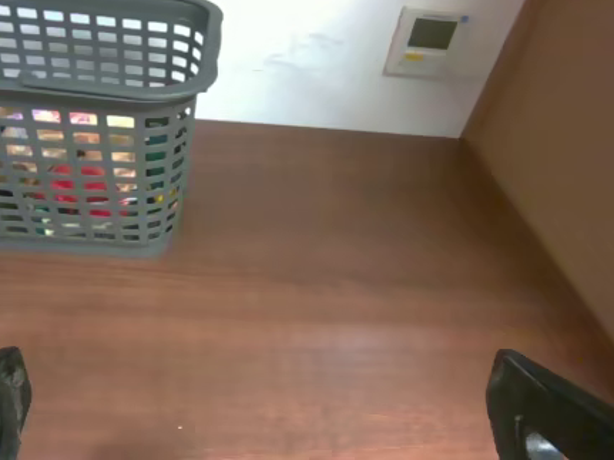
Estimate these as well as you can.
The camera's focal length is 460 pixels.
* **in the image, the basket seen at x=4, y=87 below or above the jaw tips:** above
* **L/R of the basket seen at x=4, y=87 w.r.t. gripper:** left
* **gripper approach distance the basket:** 35 cm
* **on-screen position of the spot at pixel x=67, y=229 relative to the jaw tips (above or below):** above
